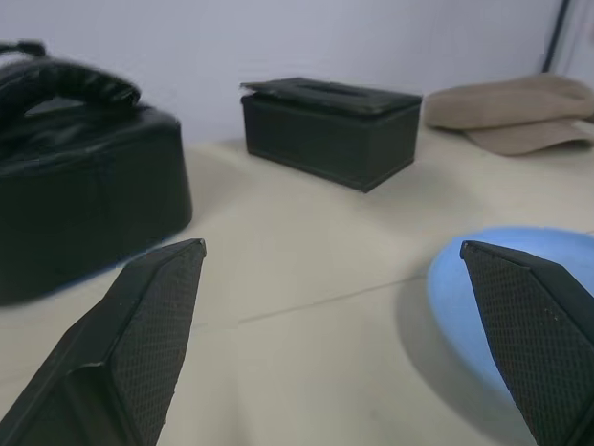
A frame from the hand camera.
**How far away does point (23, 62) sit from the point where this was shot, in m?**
about 0.283m

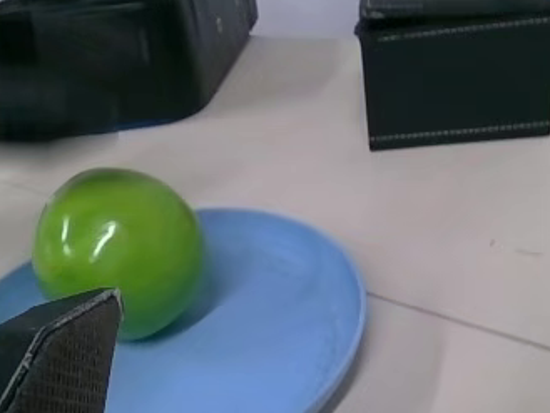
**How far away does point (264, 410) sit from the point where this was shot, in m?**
about 0.249m

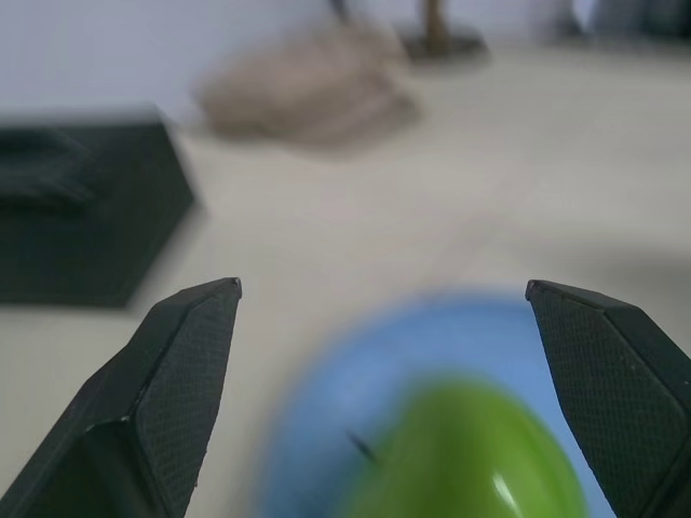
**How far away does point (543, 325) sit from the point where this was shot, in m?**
about 0.096m

